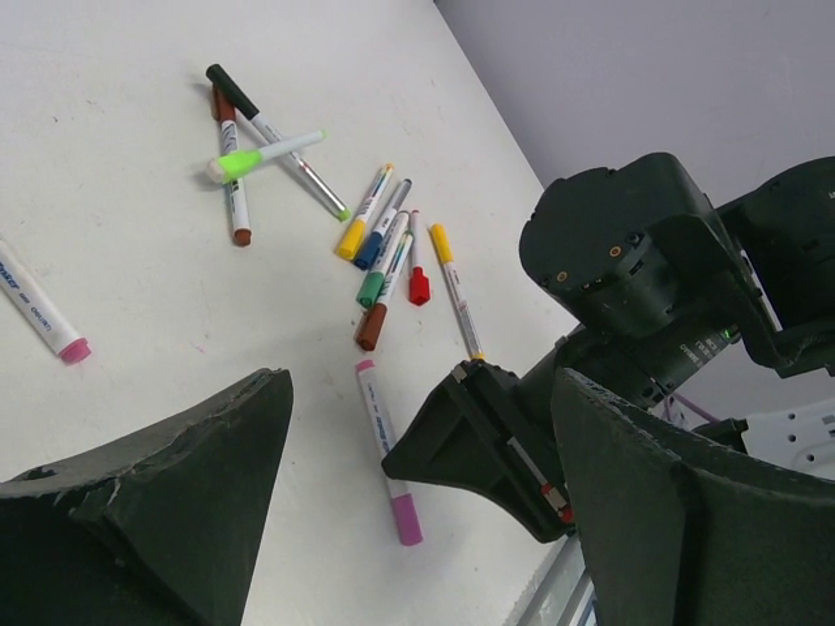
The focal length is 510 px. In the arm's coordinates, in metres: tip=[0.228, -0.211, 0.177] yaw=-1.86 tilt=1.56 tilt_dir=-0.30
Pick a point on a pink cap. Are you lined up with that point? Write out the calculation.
Pink cap: pixel (407, 521)
Going straight down, the gripper lands at: (194, 510)
Offset right in the image: about 0.128 m
Offset up in the image: about 0.022 m (measured parallel to the ground, though from here the point appears below the landing spot)
Image right, in the arm's axes = (cos(yaw), sin(yaw)) = (cos(-1.86), sin(-1.86)) = (-0.285, -0.958)
Image up, in the arm's axes = (-sin(yaw), cos(yaw)) = (0.958, -0.285)
Move = offset right * image right + offset up * image up = 0.128 * (-0.285, -0.958) + 0.022 * (0.958, -0.285) = (-0.015, -0.129) m
Target = tip + move = (0.228, -0.211) + (-0.015, -0.129) = (0.213, -0.340) m
Length of the move = sqrt((-0.015)^2 + (-0.129)^2) = 0.130 m
Lined up (within 0.02 m)? 0.130 >= 0.02, so no
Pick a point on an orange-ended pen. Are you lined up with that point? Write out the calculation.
Orange-ended pen: pixel (222, 107)
Going straight down, the gripper lands at: (194, 510)
Offset right in the image: about -0.067 m (measured parallel to the ground, though from here the point appears right of the landing spot)
Offset up in the image: about 0.262 m
Image right, in the arm's axes = (cos(yaw), sin(yaw)) = (cos(-1.86), sin(-1.86)) = (-0.285, -0.958)
Image up, in the arm's axes = (-sin(yaw), cos(yaw)) = (0.958, -0.285)
Move = offset right * image right + offset up * image up = -0.067 * (-0.285, -0.958) + 0.262 * (0.958, -0.285) = (0.270, -0.010) m
Target = tip + move = (0.228, -0.211) + (0.270, -0.010) = (0.498, -0.221) m
Length of the move = sqrt(0.270^2 + (-0.010)^2) = 0.270 m
Lined up (within 0.02 m)? 0.270 >= 0.02, so no
